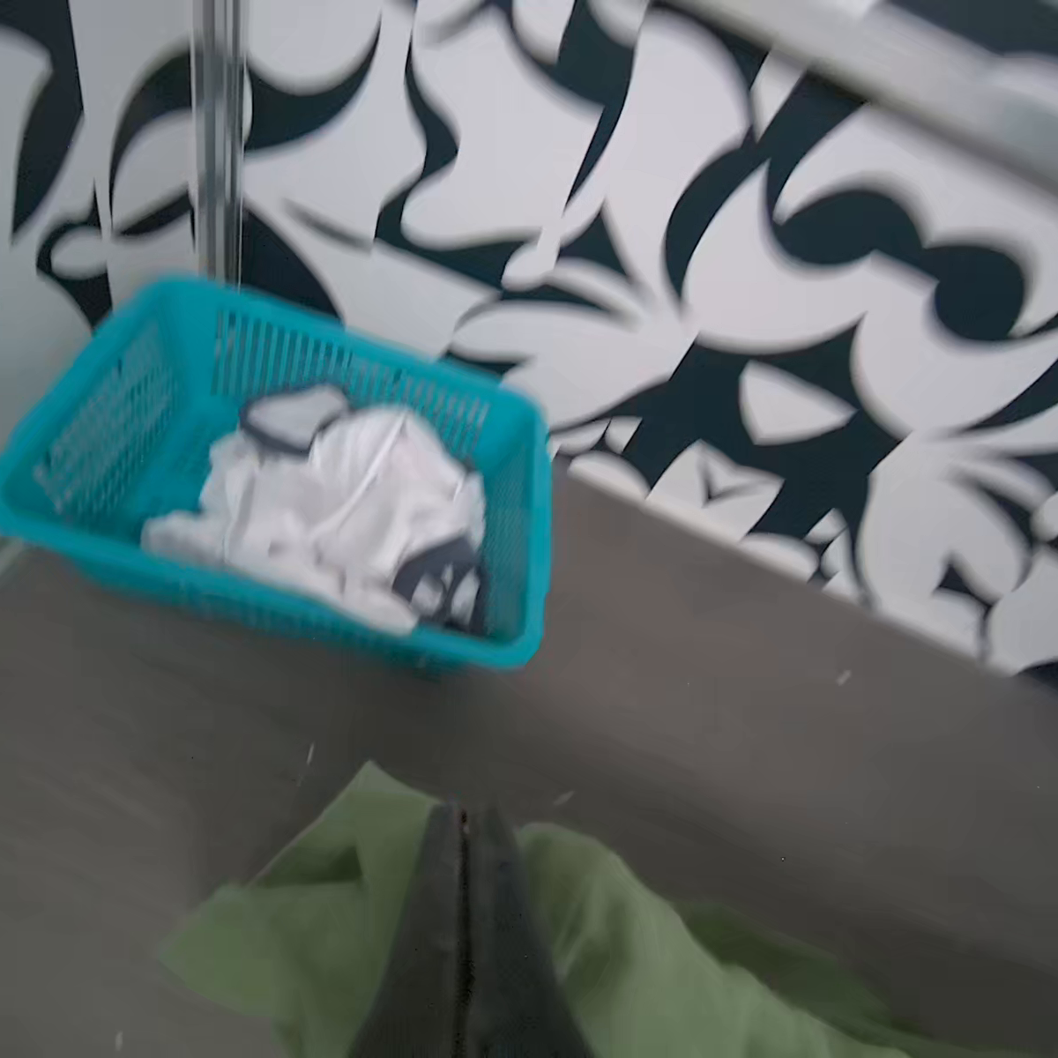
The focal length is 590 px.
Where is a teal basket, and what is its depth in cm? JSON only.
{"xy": [101, 465], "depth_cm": 44.0}
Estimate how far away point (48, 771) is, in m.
0.356
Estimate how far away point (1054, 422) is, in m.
0.547
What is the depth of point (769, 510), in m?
0.680
